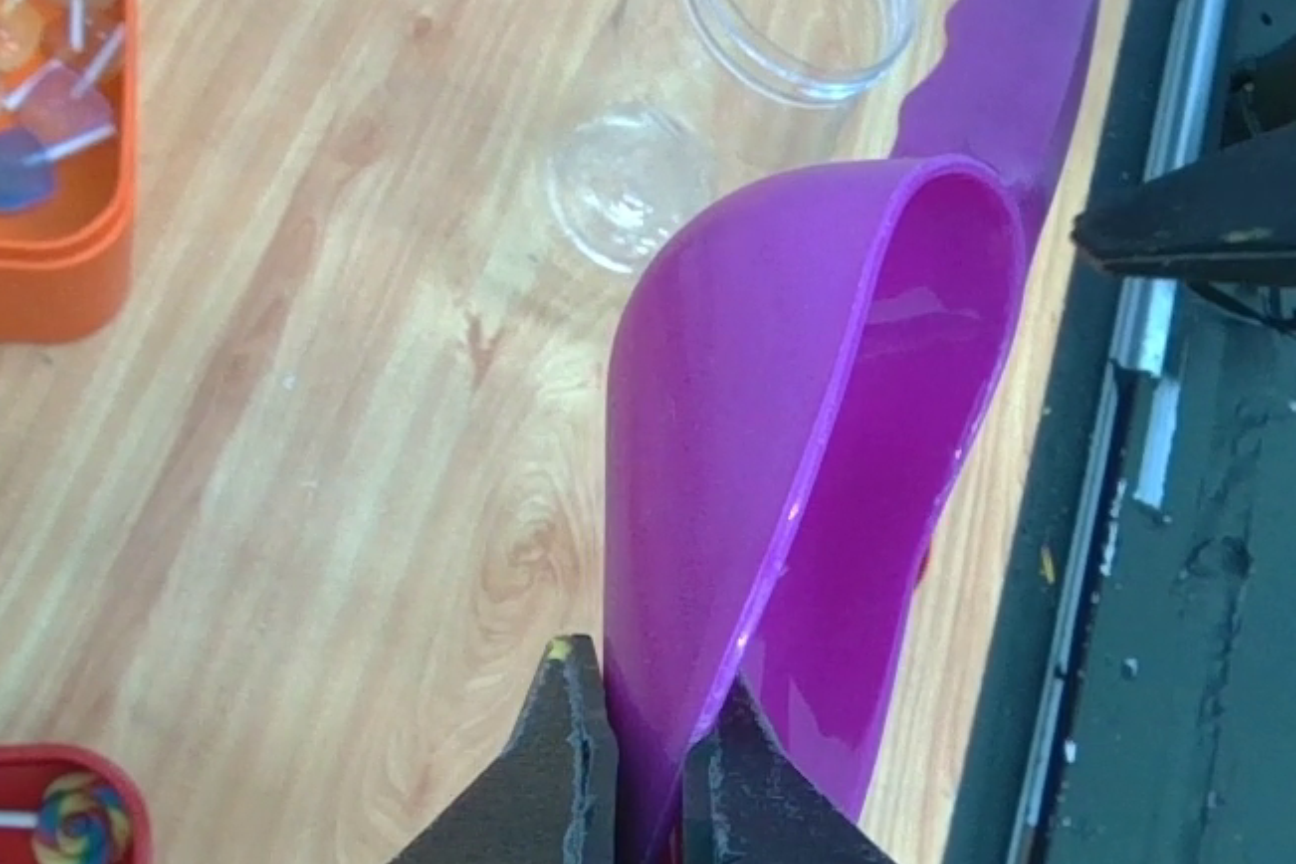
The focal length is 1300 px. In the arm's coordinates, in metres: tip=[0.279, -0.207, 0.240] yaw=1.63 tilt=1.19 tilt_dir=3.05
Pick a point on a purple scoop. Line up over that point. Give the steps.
Purple scoop: pixel (805, 391)
Going straight down, the gripper lands at: (360, 812)
Offset right in the image ≈ 0.000 m
Offset up in the image ≈ 0.022 m
Image right, in the arm's axes = (cos(yaw), sin(yaw)) = (cos(1.63), sin(1.63)) = (-0.059, 0.998)
Image up, in the arm's axes = (-sin(yaw), cos(yaw)) = (-0.998, -0.059)
Move = offset right × image right + offset up × image up = 0.000 × (-0.059, 0.998) + 0.022 × (-0.998, -0.059) = (-0.022, -0.001) m
Goal = tip + move = (0.279, -0.207) + (-0.022, -0.001) = (0.257, -0.208) m
Distance to move = √((-0.022)² + (-0.001)²) = 0.022 m
Lined up before the move (within 0.02 m)? 0.022 ≥ 0.02, so no
